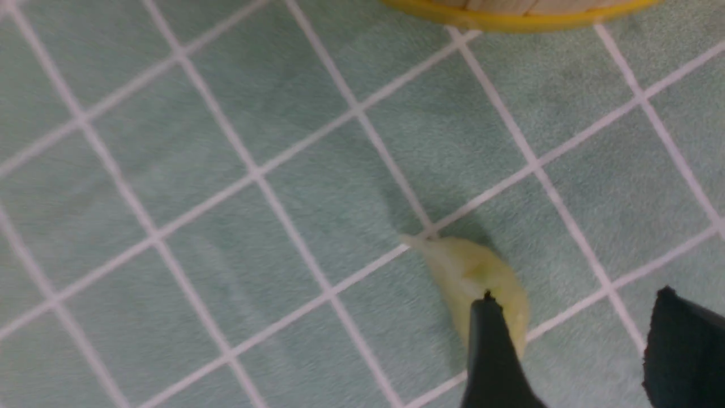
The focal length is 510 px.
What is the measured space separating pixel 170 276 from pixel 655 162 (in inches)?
6.81

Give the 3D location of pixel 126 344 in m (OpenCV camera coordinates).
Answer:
(-0.087, 0.046, 0.181)

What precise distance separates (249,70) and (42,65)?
0.073 m

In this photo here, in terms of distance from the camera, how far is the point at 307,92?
0.179 metres

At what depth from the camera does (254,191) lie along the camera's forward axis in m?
0.180

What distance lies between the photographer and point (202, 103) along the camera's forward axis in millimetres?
179

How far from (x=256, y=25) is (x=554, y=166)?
0.375ft

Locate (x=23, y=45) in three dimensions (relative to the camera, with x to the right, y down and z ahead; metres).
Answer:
(-0.123, -0.059, 0.180)

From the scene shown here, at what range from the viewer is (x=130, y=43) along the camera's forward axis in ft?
0.589

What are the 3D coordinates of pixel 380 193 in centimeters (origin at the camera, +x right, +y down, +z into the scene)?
(0.2, -0.7, 18.0)

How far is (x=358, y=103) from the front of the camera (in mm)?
179

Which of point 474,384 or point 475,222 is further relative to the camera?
point 475,222

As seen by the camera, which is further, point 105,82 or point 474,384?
point 105,82

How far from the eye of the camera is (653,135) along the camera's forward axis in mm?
179

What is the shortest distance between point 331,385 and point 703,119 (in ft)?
0.522

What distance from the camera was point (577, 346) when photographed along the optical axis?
182 millimetres

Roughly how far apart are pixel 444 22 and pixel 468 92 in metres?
0.025

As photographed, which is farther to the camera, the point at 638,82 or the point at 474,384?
the point at 638,82

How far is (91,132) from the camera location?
0.180 m

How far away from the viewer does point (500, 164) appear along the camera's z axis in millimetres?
179

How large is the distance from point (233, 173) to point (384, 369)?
0.087m
